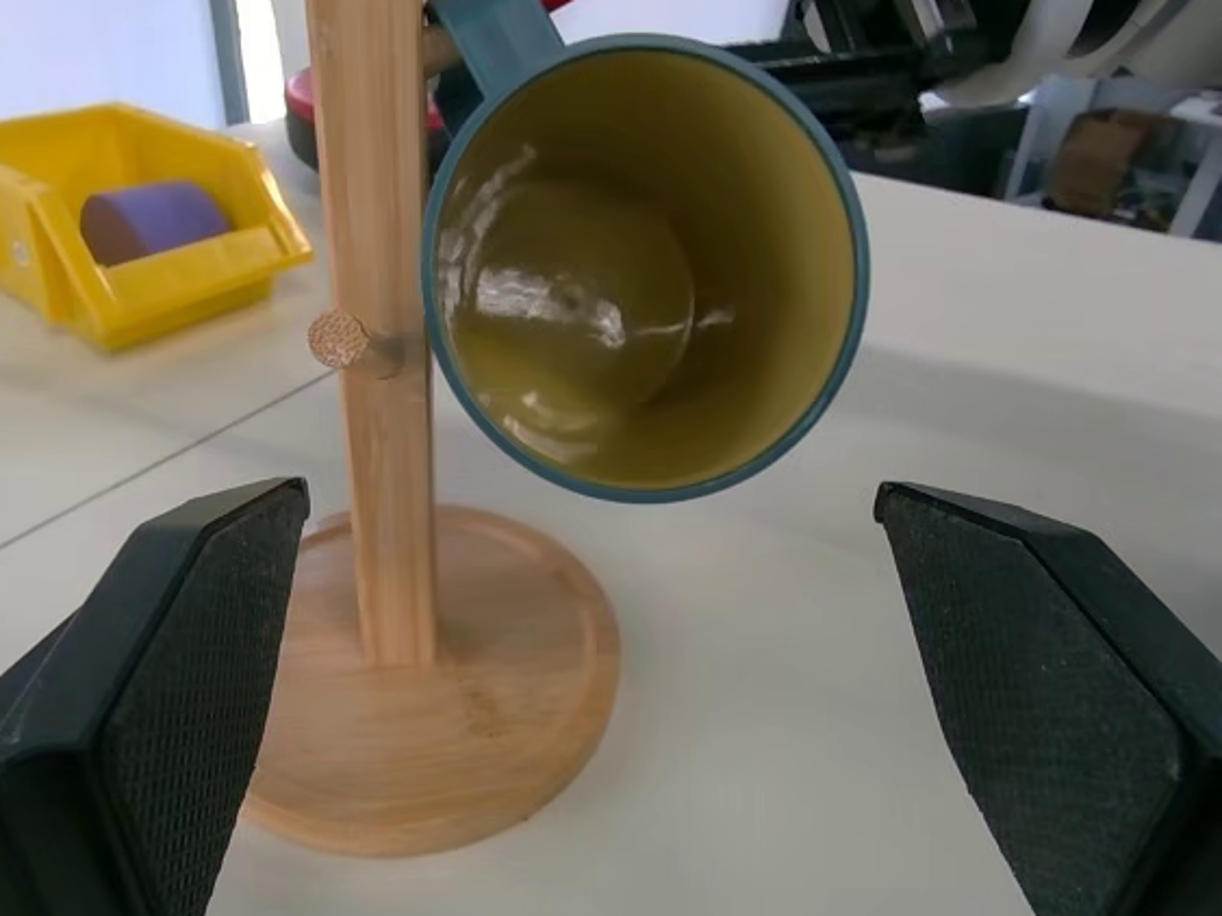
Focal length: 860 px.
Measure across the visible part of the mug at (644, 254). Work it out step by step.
Real size: about 7.5 cm
Endpoints: (638, 500), (651, 35)
Size in the image = sqrt((651 - 638)^2 + (500 - 35)^2) = 465 px
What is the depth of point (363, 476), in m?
0.207
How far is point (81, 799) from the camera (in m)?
0.057
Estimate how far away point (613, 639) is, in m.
0.258
